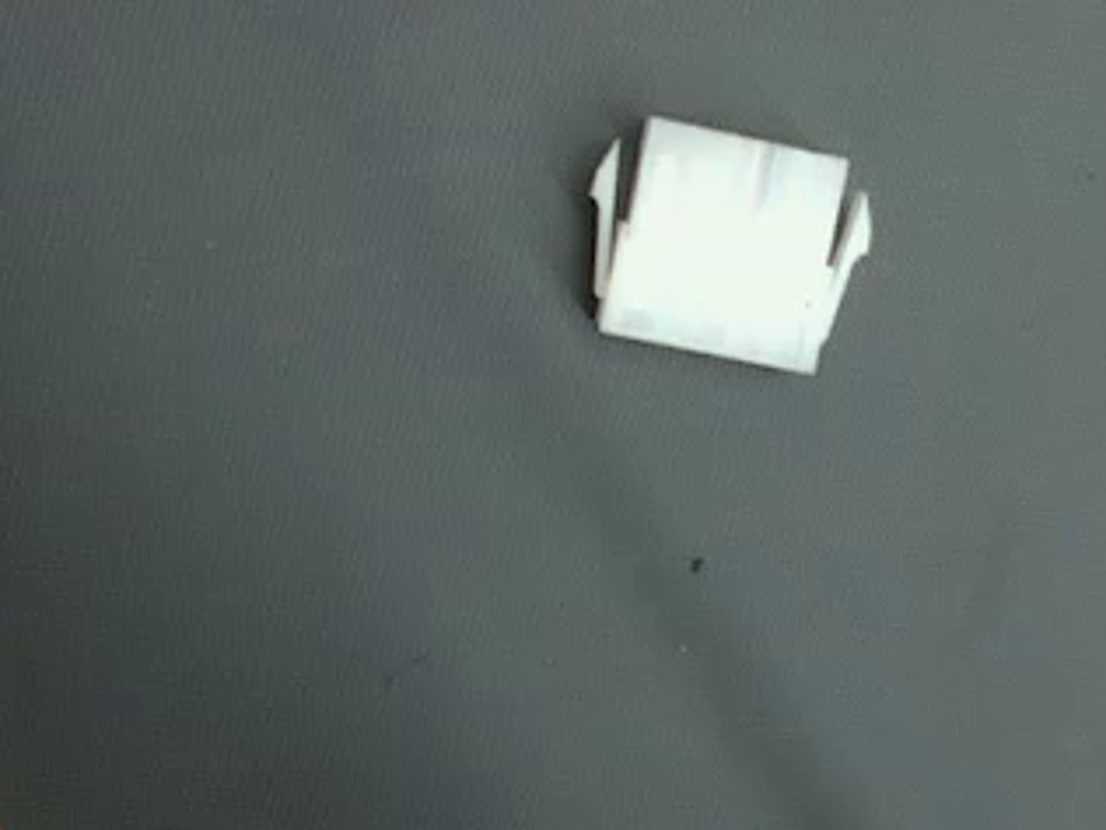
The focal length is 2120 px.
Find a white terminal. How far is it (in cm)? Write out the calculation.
Location: (729, 246)
Edge pixels: (594, 218), (851, 271)
Size in the image = √((851 - 594)² + (271 - 218)²) = 262 px
Actual size ≈ 2.9 cm
Depth = focal length × actual size / size in the image = 2120 × 2.9 / 262 = 23.5 cm
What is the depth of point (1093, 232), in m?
0.248
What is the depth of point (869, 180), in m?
0.244
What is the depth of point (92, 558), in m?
0.240
